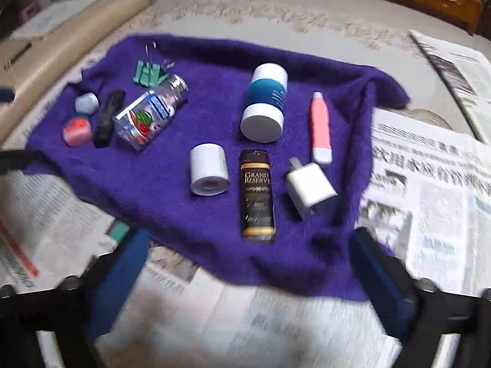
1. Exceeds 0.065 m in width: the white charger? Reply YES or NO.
NO
